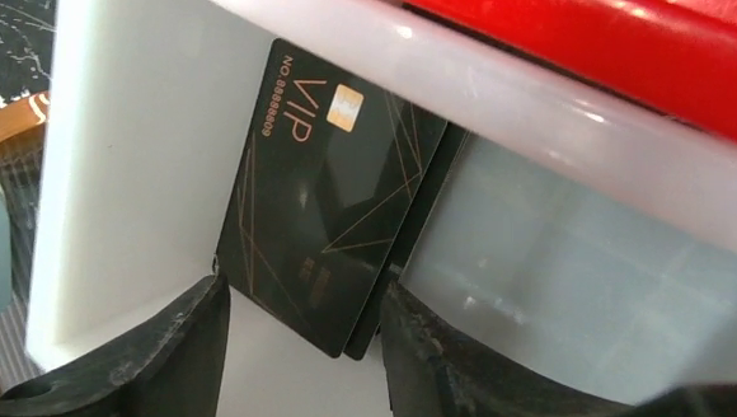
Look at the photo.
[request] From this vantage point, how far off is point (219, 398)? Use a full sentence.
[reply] The z-distance from the camera to point (219, 398) is 15 cm.
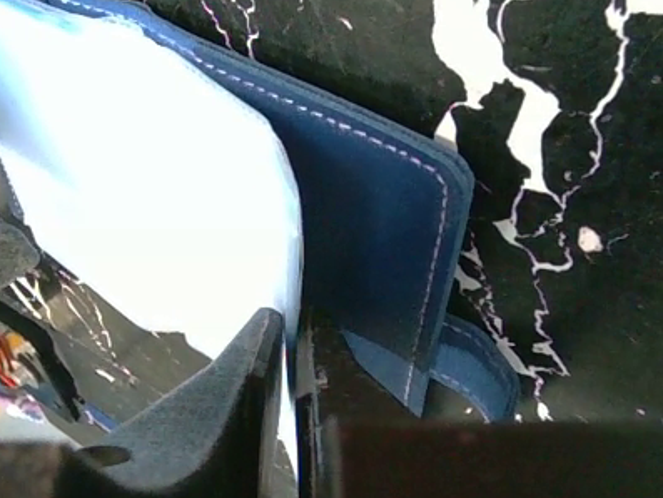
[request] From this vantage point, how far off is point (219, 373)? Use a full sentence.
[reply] The z-distance from the camera to point (219, 373) is 10 cm.
